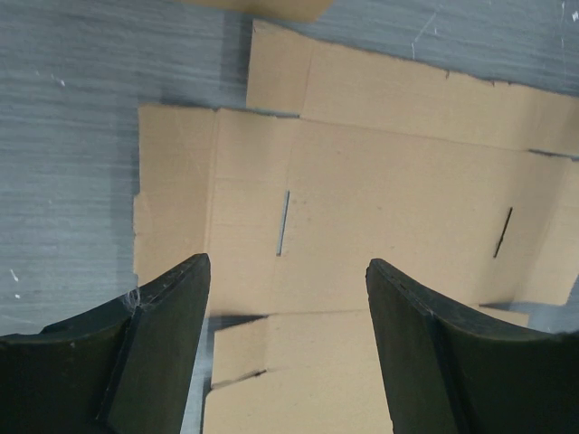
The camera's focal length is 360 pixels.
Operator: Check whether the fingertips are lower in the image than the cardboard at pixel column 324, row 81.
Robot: Yes.
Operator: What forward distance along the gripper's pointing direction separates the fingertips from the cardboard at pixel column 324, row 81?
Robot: Still 18.1cm.
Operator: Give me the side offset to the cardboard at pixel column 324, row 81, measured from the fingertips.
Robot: Roughly 2.9cm right.
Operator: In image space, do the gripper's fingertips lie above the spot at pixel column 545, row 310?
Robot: Yes.
